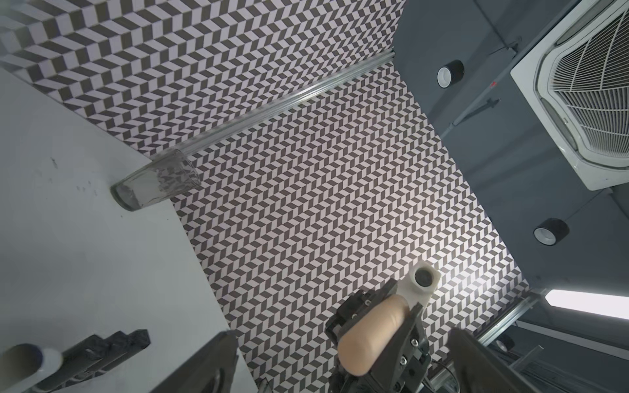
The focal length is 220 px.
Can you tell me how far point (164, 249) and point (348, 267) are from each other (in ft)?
1.683

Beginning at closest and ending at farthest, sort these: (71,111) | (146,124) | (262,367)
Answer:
1. (262,367)
2. (71,111)
3. (146,124)

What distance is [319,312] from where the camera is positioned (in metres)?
0.702

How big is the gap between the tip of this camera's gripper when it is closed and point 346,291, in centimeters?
65.9

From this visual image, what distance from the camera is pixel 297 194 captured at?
0.761 m

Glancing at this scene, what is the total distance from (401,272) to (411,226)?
156 mm

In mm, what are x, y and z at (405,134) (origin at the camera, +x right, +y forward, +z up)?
(280, 857, 283)

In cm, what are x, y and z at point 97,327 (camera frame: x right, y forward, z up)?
(-32.6, 30.1, -14.8)

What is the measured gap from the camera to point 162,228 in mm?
584

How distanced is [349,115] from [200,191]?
0.585 metres

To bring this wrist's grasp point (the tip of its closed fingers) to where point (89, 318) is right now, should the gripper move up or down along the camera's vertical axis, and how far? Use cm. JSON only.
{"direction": "down", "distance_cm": 8.4}

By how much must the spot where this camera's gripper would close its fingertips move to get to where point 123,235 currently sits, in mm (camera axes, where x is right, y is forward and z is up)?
(-418, 340, 5)

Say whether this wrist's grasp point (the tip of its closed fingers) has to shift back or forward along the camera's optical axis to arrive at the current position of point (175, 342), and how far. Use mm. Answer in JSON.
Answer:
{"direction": "forward", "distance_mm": 324}

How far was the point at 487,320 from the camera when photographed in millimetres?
760

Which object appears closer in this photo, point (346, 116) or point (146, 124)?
point (146, 124)

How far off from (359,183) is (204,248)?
0.553 meters

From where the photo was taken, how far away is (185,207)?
27.86 inches

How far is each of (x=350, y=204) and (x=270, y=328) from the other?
45.2 cm

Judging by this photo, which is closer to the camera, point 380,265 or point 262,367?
point 262,367

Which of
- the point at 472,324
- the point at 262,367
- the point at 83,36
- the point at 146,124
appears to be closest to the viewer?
the point at 262,367

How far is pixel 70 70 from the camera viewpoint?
1.352ft

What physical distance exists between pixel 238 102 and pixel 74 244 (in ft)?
1.739

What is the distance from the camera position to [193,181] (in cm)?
48.9

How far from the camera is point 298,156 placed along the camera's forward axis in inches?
30.84

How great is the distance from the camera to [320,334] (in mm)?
690

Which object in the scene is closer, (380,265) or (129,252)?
(129,252)

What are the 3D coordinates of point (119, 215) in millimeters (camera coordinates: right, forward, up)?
(-444, 454, -9)
